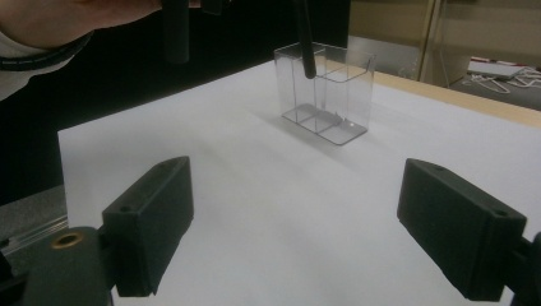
Need the closer of the surface at (227,65) and the surface at (162,287) to the camera. Answer in a sentence.
Between the surface at (227,65) and the surface at (162,287), the one that comes first in depth is the surface at (162,287).
Determine whether the surface at (301,121) is positioned at a distance of less than 250 millimeters from the camera. Return a boolean.
False
What is the depth value of the surface at (146,96)? Answer in a sentence.
The depth of the surface at (146,96) is 1101 millimeters.
Give me the direct distance from the surface at (55,23) to the surface at (248,88). Answer in a sentence.
The surface at (55,23) and the surface at (248,88) are 337 millimeters apart.
What distance is the surface at (55,23) from the camera at? Answer in a sentence.
The surface at (55,23) has a depth from the camera of 236 millimeters.
the surface at (377,18) further than 3000 millimeters from cam
Return a boolean.
False
Camera-to-surface at (248,88) range? Answer in a sentence.
The depth of the surface at (248,88) is 541 millimeters.
